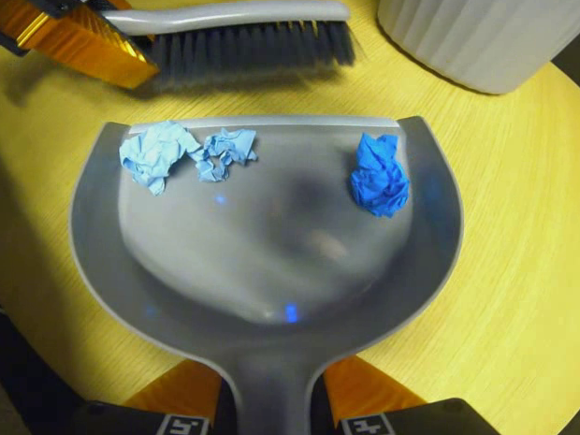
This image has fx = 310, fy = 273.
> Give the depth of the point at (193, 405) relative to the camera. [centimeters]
roughly 8.2 centimeters
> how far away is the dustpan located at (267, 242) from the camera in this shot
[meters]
roughly 0.171 meters
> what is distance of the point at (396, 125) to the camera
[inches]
roughly 7.1 inches
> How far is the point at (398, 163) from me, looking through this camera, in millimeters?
roughly 179 millimeters
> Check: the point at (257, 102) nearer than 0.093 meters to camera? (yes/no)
no
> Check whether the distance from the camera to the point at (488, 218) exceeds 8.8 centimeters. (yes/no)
yes
